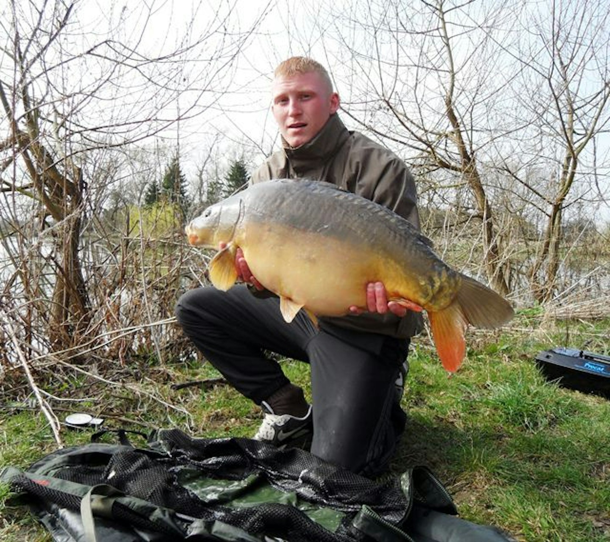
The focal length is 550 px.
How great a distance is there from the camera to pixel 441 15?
239 inches

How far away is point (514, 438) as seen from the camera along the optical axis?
2002 millimetres

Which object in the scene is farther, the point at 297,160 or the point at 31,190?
the point at 31,190

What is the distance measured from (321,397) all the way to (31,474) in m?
0.87

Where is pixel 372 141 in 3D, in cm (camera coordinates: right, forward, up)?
(27, 217, 51)

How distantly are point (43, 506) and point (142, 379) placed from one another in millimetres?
1272

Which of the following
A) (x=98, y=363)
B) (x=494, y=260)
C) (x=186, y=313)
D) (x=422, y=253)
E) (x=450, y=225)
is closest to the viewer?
(x=422, y=253)

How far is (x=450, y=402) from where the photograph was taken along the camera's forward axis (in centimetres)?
238

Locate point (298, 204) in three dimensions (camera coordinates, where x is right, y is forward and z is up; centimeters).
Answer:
(-2, 158, 19)

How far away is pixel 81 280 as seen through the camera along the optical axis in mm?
3146

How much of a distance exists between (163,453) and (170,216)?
2.17 metres

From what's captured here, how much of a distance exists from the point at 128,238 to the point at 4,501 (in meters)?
1.92

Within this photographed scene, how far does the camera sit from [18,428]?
2102mm

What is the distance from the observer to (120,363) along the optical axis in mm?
2830

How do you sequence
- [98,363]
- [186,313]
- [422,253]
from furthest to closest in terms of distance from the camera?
[98,363] → [186,313] → [422,253]

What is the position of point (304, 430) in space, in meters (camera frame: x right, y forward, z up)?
(0.00, 2.08, -0.60)

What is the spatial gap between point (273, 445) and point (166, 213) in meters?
2.01

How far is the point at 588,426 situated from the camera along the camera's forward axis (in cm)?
209

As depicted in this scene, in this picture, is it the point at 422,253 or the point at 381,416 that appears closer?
the point at 422,253

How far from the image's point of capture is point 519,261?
6234 mm

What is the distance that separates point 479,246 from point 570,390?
105 inches

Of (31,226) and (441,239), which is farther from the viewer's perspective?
(441,239)

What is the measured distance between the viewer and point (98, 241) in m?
3.29
